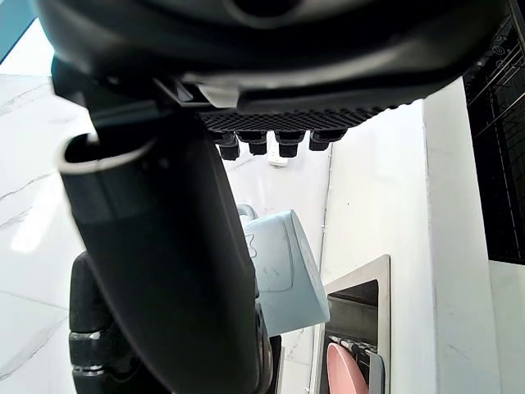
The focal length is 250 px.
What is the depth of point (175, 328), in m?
0.056
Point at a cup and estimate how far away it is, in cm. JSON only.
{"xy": [283, 271], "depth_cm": 16.2}
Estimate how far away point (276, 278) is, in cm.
16.2
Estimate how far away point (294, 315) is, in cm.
16.3
